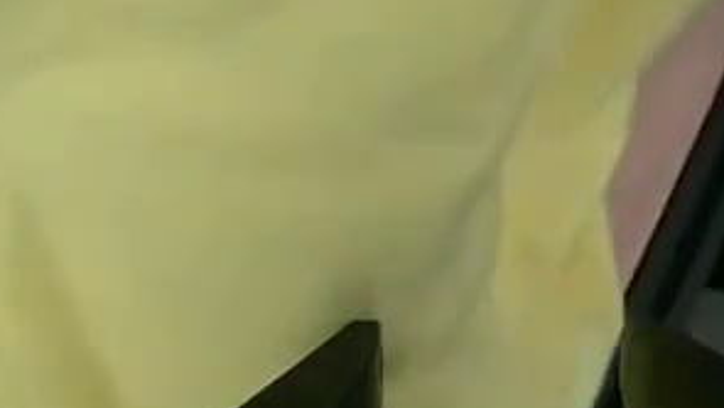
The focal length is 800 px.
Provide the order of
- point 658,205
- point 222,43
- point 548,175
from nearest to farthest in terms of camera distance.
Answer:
point 222,43 < point 548,175 < point 658,205

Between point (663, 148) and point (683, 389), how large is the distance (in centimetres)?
13.3

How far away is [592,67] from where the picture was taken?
0.13 m

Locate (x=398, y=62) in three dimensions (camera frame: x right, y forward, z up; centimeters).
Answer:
(0.5, 11.0, 1.9)

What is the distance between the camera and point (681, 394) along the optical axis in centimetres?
8.3

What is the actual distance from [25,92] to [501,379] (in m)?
0.09

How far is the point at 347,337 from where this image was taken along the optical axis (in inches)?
3.90

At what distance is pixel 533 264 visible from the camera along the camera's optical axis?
135 millimetres

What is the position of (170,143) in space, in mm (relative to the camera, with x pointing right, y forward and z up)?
(-27, 115, 9)

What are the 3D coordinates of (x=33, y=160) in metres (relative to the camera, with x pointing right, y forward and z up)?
(-0.048, 0.120, 0.006)

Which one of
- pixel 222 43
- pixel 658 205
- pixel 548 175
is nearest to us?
pixel 222 43

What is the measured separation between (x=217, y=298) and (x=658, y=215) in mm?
132

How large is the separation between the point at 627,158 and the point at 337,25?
4.63 inches

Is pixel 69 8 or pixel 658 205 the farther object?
pixel 658 205

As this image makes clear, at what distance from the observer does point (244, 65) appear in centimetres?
11.1

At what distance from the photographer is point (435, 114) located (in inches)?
4.42

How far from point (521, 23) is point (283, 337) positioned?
2.25 inches

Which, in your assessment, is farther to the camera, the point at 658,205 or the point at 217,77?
the point at 658,205

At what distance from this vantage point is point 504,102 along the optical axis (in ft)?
0.38

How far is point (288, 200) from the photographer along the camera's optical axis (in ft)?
0.38

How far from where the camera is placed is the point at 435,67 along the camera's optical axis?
0.11 meters

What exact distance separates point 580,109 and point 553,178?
13 millimetres
